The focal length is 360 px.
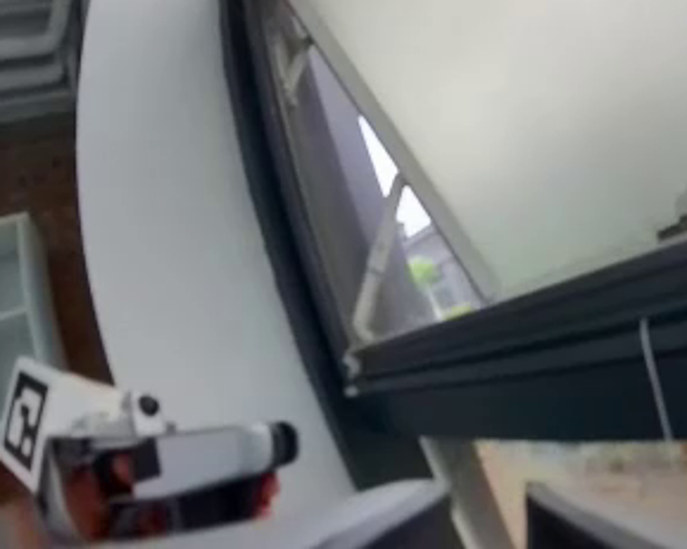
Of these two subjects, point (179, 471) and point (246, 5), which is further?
point (246, 5)

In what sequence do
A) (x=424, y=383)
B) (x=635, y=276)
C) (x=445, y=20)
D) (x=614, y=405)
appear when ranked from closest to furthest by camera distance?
1. (x=635, y=276)
2. (x=614, y=405)
3. (x=424, y=383)
4. (x=445, y=20)

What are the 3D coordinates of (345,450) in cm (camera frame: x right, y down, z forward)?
(-0.8, 25.6, 50.4)

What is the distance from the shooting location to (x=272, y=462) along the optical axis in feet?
0.541

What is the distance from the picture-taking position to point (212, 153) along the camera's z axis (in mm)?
594

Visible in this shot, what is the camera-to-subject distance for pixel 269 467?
165 mm

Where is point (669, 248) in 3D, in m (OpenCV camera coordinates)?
(0.171, -0.019, 0.140)

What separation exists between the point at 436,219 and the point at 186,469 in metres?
0.567

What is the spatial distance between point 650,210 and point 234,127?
66.8 cm

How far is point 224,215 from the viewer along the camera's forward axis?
572 mm

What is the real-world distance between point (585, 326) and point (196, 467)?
0.230 meters

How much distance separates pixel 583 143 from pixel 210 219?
1.803 feet

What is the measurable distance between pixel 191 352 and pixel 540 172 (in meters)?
0.560

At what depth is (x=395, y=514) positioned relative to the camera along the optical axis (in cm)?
8.2

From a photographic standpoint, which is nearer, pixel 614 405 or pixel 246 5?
pixel 614 405

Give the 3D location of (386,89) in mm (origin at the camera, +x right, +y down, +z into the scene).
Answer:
(61, -339, 632)

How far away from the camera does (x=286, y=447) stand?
0.173 meters

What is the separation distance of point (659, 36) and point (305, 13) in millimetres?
607

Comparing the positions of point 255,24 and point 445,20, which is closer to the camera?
point 445,20

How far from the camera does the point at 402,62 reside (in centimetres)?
57.9

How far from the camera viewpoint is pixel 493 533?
52.6 centimetres

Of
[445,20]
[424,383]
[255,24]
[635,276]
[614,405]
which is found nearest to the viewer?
[635,276]

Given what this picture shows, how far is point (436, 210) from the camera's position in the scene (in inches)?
25.24
